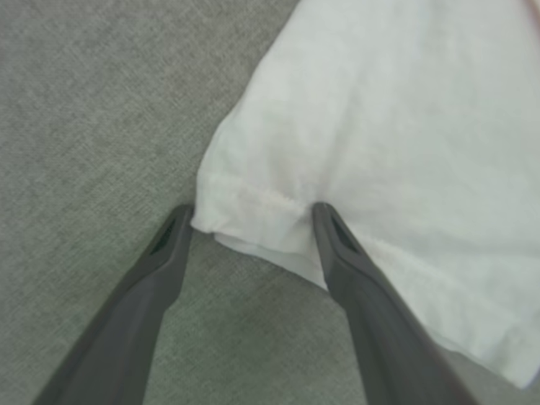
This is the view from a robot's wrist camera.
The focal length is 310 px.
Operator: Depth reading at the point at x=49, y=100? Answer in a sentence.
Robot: I'd estimate 7 cm.
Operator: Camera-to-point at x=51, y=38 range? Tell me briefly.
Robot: 7 cm, roughly.
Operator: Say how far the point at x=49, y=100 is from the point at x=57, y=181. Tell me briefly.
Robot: Approximately 2 cm.
